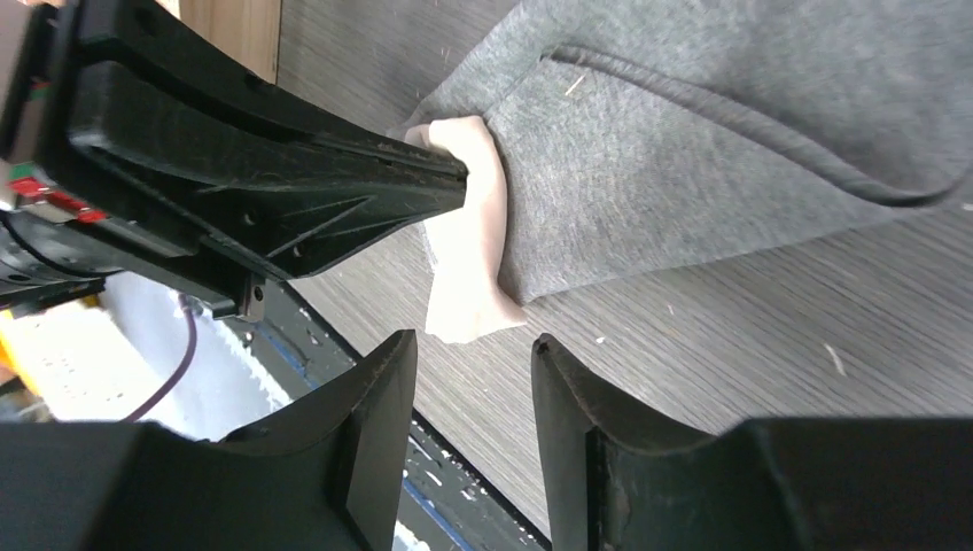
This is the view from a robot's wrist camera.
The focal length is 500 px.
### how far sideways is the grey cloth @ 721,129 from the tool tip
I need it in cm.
6.6 centimeters to the right

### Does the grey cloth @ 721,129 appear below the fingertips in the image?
no

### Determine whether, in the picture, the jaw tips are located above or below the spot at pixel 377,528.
above

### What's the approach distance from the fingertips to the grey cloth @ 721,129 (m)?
0.032 meters

